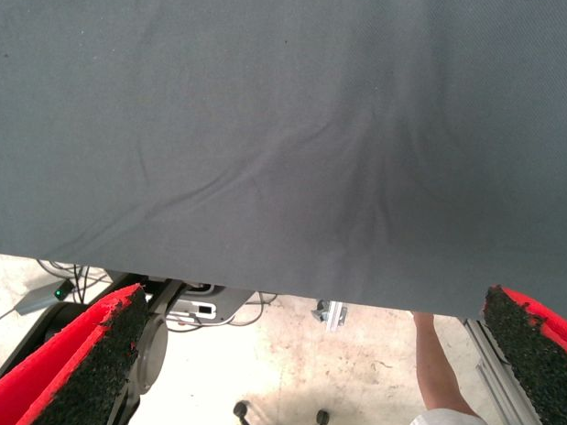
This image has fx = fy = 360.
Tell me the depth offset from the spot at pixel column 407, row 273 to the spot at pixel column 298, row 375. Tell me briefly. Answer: Depth difference is 1.454 m.
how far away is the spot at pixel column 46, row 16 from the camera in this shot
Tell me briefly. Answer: 0.194 m from the camera.
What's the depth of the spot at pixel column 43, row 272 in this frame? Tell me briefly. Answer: About 1.434 m.
